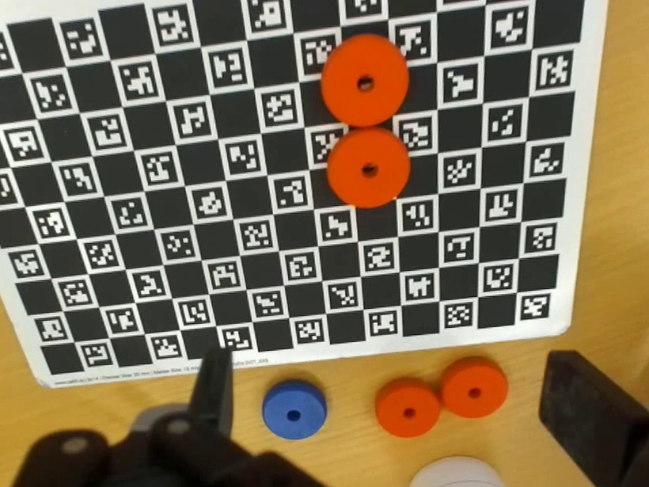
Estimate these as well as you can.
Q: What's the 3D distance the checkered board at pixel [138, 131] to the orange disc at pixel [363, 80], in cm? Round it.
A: 10 centimetres
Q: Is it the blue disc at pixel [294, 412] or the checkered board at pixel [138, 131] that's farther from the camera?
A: the blue disc
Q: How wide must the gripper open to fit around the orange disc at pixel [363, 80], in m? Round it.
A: 0.04 metres
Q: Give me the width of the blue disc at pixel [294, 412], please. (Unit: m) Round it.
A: 0.04 metres
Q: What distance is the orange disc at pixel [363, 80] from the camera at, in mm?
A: 248 millimetres
